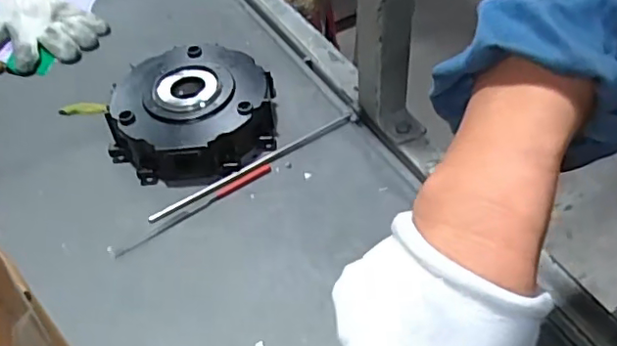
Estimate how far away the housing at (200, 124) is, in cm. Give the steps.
Endpoints: (104, 115), (274, 115)
True span ≈ 18.7 cm
Span in the image = 274 - 104 = 170 px
Focal length ≈ 590 px
Distance = focal length * true span / span in the image = 590 * 18.7 / 170 = 64.9 cm
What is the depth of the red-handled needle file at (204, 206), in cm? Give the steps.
Endpoints: (113, 255), (270, 166)
True span ≈ 18.2 cm
Span in the image = sqrt((270 - 113)^2 + (255 - 166)^2) = 180 px
Distance = focal length * true span / span in the image = 590 * 18.2 / 180 = 59.7 cm
